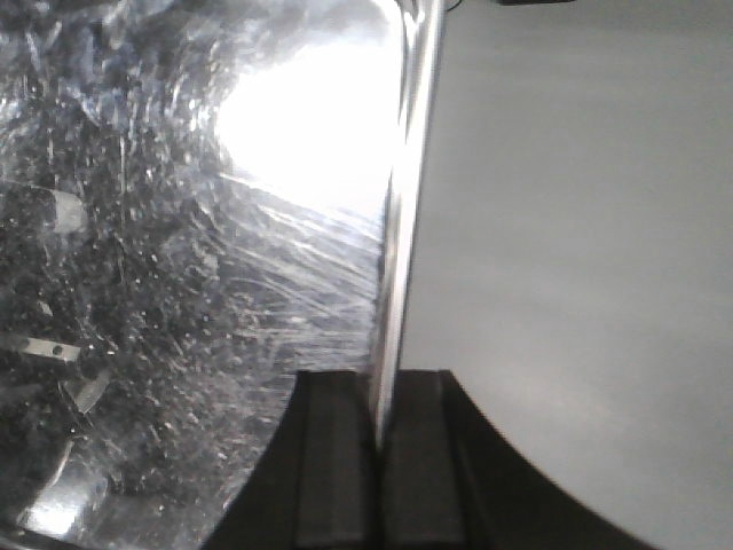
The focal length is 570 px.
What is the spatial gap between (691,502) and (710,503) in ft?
0.101

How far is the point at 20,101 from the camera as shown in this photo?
20.7 centimetres

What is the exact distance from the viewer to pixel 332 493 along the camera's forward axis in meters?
0.078

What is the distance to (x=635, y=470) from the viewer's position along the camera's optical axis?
1002 millimetres

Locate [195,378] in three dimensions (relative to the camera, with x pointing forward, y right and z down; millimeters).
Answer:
(201, -60, 43)

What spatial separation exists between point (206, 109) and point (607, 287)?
3.370 feet

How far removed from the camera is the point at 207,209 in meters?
0.191

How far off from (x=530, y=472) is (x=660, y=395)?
3.564 ft

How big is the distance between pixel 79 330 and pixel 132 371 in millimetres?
25

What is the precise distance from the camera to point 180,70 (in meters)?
0.191

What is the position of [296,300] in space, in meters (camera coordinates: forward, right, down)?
(0.176, -0.021, 0.014)

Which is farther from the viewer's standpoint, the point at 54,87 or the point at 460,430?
the point at 54,87

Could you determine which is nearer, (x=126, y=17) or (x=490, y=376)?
(x=126, y=17)

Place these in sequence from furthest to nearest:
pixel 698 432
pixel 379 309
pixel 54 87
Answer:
1. pixel 698 432
2. pixel 54 87
3. pixel 379 309

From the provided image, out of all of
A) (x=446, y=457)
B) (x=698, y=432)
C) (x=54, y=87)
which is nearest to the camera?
(x=446, y=457)

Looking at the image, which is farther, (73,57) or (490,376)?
(490,376)

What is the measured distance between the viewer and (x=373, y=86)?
16.8cm

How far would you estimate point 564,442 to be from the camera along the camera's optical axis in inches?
40.01

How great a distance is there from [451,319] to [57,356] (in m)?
0.888

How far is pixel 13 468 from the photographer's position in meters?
0.210

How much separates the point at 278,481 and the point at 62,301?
166 mm

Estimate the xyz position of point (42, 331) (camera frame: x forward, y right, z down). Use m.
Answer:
(0.214, -0.121, 0.028)

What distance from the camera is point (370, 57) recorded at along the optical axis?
169mm
